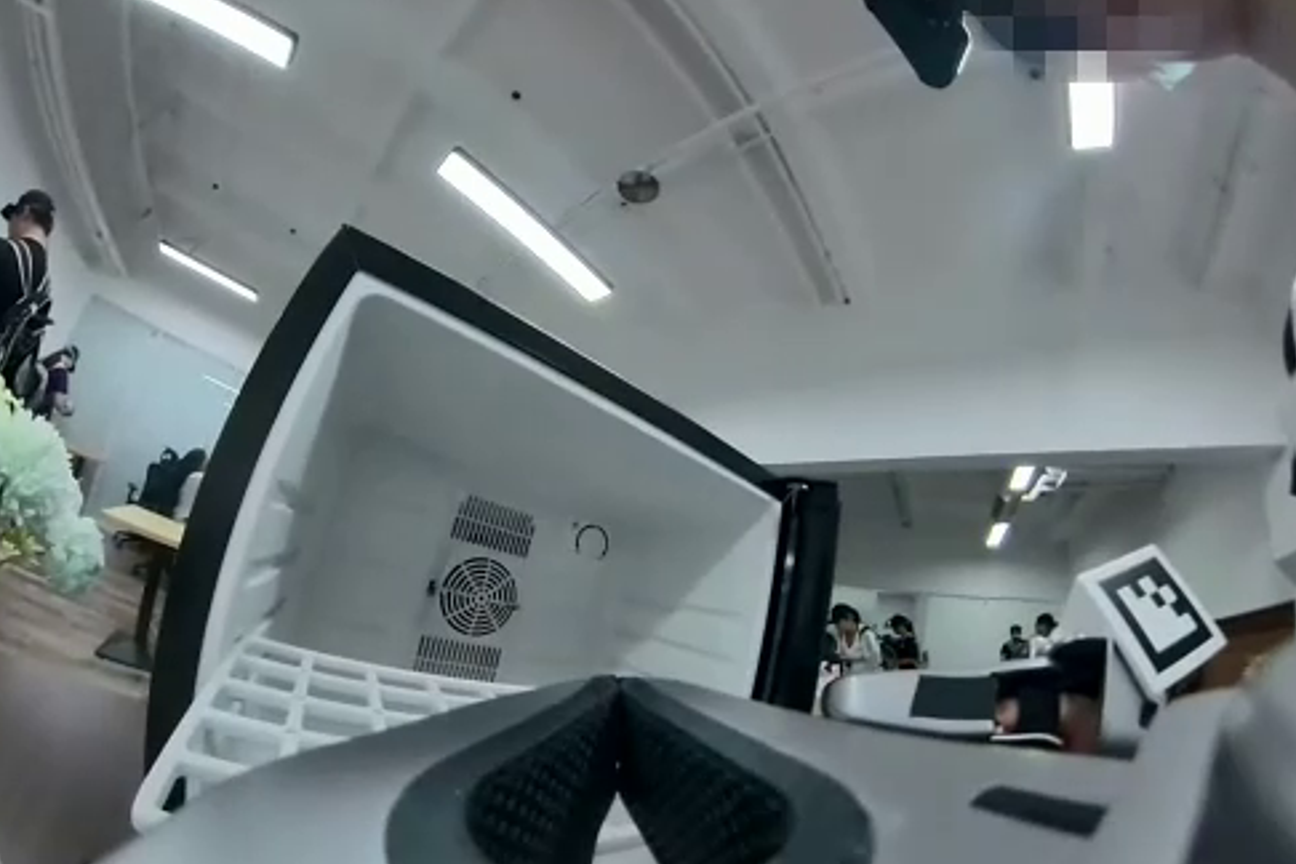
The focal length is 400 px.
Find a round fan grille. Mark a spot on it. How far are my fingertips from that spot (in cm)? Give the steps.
Where the fingertips would meet: at (639, 666), depth ≈ 11.0 cm
Round fan grille: at (476, 596), depth ≈ 39.9 cm
Forward = object depth − fingertip depth = 39.9 − 11.0 = 28.9 cm
Right of the fingertips ≈ -15.0 cm
Down from the fingertips ≈ 6.6 cm
Distance = √(forward² + right² + down²) = √(28.9² + (-15.0)² + 6.6²) = 33.2 cm
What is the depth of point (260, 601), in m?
0.182
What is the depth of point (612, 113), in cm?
192.9
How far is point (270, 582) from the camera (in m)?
0.202
